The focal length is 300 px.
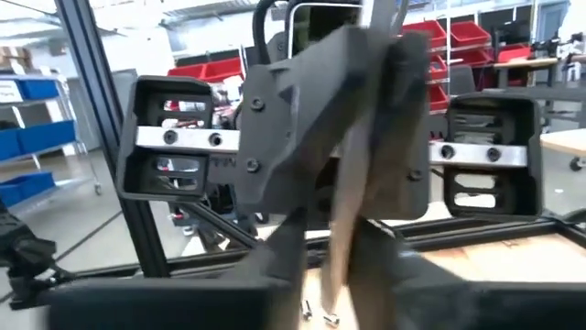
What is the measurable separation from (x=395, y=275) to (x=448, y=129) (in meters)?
0.104

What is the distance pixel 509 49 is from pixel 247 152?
4.437m

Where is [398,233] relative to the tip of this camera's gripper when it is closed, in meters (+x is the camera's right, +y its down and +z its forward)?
(0.190, 0.110, 0.458)

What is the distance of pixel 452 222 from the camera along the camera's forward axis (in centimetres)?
57.2

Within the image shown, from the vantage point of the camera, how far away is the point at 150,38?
13.677ft

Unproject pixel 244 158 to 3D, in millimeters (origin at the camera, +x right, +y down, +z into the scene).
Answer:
(-19, -3, 117)

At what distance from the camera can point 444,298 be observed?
4.3 cm

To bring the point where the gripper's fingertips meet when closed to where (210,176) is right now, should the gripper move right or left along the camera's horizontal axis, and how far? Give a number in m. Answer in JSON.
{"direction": "left", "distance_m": 0.050}

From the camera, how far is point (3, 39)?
3.634 meters

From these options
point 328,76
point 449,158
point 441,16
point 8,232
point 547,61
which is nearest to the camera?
point 328,76

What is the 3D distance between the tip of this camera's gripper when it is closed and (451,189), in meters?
0.069

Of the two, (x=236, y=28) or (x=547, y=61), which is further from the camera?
(x=236, y=28)

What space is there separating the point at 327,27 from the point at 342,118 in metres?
0.110

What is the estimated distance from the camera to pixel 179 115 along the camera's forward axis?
0.466 feet

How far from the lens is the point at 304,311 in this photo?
0.429 meters

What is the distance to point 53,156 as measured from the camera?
16.827 ft

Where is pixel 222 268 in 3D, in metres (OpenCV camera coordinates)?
(-0.132, 0.188, 0.546)

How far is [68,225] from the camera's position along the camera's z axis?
3.048 meters

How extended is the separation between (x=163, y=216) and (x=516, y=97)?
3.017 m

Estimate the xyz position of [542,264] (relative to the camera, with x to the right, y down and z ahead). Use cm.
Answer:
(38.4, 15.2, 45.3)

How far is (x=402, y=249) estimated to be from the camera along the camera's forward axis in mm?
72

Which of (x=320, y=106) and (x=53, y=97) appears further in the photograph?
(x=53, y=97)

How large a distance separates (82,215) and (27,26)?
2.575m

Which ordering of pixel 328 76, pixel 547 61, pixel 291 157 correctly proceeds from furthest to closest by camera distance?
pixel 547 61 > pixel 291 157 > pixel 328 76

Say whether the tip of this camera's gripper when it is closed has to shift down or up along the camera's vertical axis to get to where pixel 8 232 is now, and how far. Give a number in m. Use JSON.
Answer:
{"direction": "down", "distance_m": 0.093}

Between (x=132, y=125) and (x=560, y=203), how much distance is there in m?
2.823

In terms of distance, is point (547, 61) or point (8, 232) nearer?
point (8, 232)
